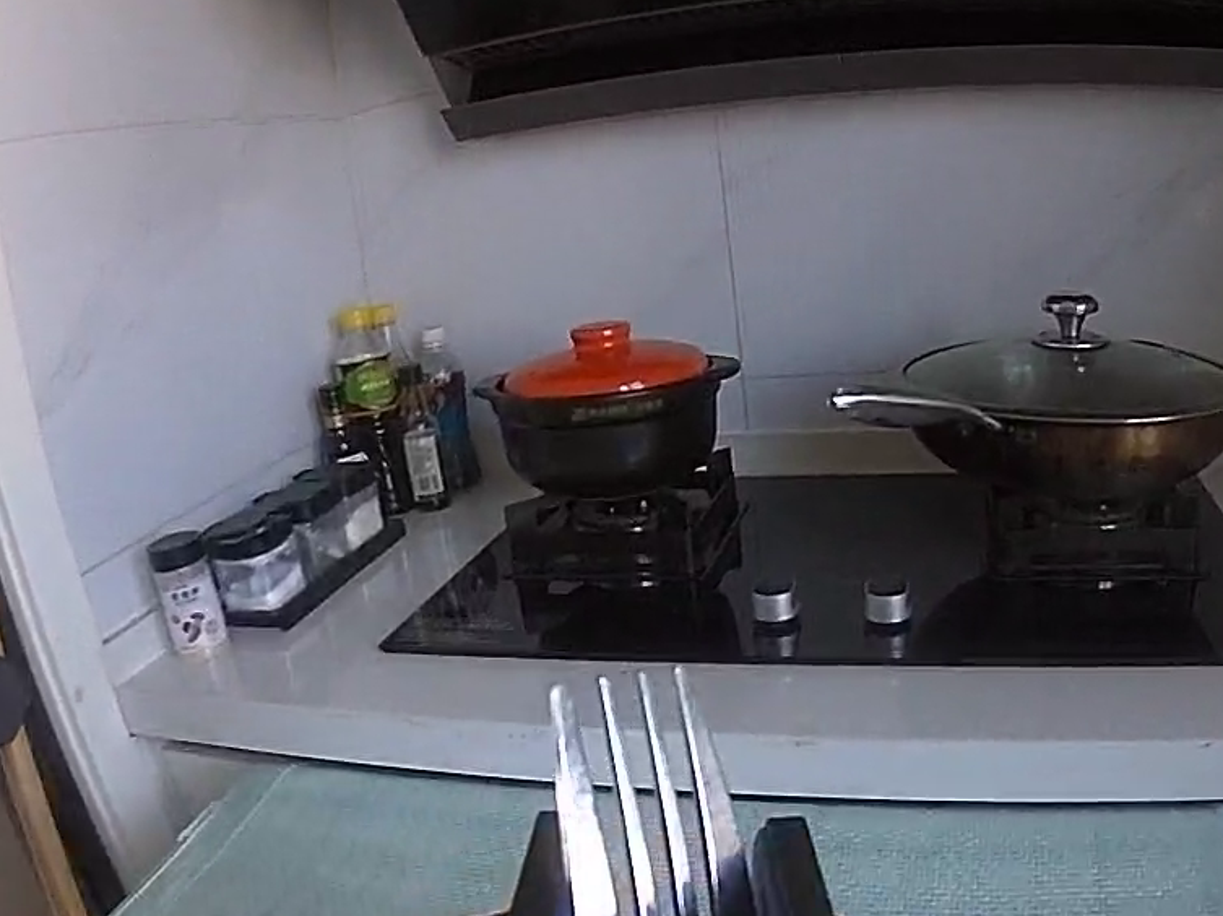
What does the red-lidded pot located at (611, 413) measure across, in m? ~0.205 meters
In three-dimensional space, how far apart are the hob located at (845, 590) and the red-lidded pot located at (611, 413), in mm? ~249 millimeters
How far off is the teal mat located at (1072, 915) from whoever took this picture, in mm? ~522 millimeters
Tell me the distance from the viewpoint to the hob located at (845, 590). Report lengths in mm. ~825 millimeters
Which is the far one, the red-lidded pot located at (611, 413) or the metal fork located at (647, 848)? the red-lidded pot
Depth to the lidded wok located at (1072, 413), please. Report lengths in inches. ~27.0 inches
